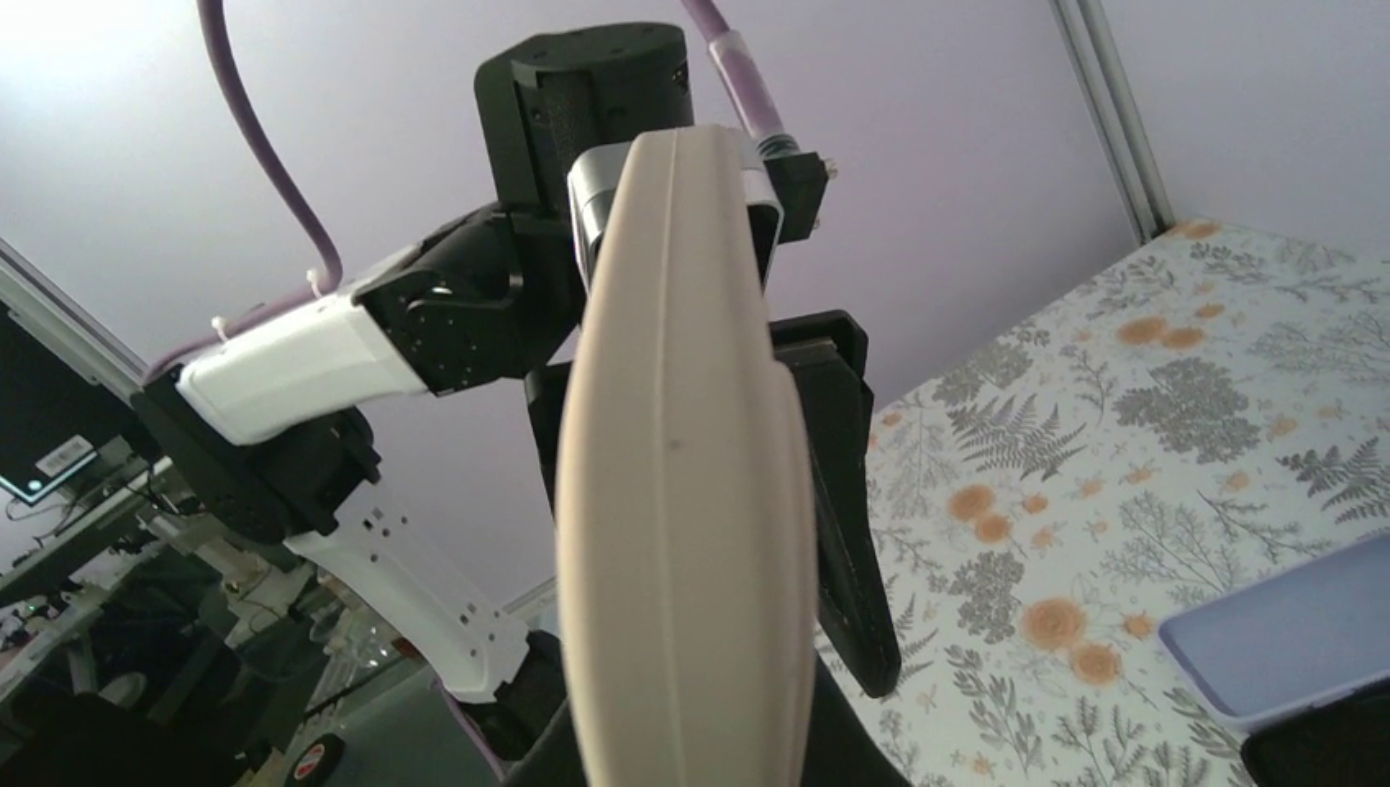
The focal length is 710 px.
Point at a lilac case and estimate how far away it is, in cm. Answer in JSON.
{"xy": [1280, 646], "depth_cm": 39.5}
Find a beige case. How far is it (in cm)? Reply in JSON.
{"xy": [682, 479], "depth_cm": 5.8}
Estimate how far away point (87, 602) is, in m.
3.000
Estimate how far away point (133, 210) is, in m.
0.681
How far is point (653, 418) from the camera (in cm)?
6.0
